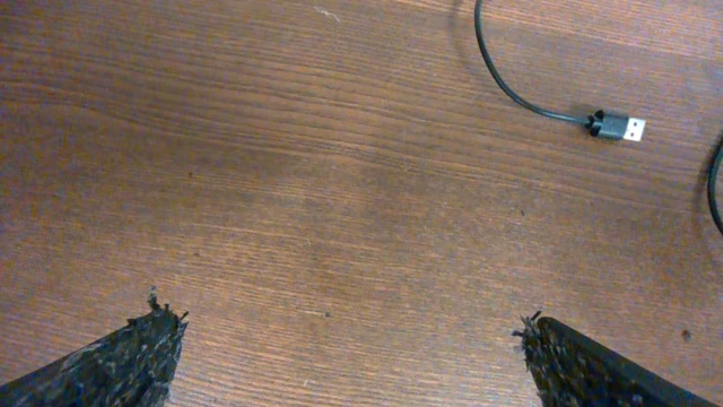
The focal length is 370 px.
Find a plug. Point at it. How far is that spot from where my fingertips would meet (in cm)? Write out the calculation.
Where the fingertips would meet: pixel (358, 334), depth ≈ 9.5 cm
Plug: pixel (608, 126), depth ≈ 20.8 cm
Ahead = object depth − fingertip depth = 20.8 − 9.5 = 11.3 cm
Right of the fingertips ≈ 14.2 cm
Down from the fingertips ≈ -7.9 cm
Distance = √(ahead² + right² + down²) = √(11.3² + 14.2² + (-7.9)²) = 19.8 cm
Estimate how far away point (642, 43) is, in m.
0.232
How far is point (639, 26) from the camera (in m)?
0.234
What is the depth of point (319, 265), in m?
0.190
